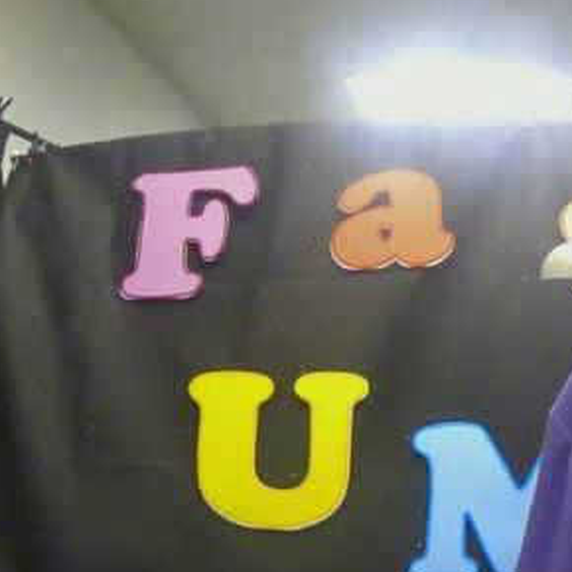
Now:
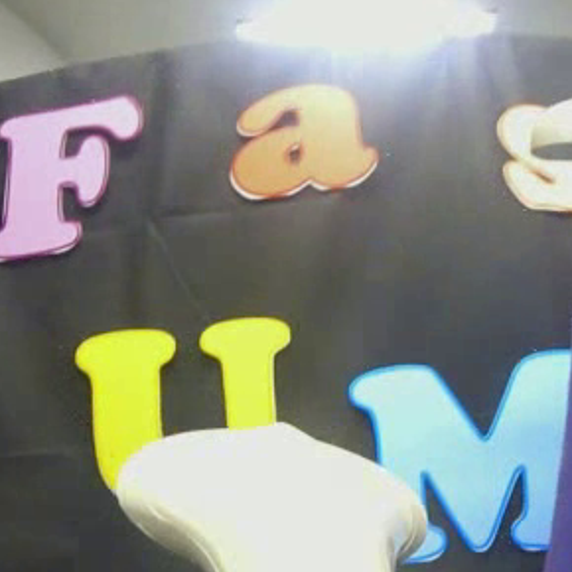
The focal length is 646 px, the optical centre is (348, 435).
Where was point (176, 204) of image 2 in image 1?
[283, 266]
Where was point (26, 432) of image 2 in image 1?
[139, 446]
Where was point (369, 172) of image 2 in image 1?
[447, 254]
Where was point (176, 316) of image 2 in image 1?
[276, 363]
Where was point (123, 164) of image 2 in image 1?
[240, 226]
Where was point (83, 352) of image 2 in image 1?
[196, 384]
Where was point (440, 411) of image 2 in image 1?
[486, 463]
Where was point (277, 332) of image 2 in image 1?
[358, 385]
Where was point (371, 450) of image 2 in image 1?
[424, 490]
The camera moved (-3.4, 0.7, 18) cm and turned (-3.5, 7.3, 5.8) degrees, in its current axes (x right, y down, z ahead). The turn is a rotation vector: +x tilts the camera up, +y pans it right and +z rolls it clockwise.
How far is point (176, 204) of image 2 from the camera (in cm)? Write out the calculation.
Same point in image 1: (283, 266)
Lens distortion: too large to triangulate
Depth by eye ≈ 87.4 cm
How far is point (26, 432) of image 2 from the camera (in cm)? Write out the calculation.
Same point in image 1: (139, 446)
Lens distortion: too large to triangulate
Depth by eye ≈ 83.2 cm
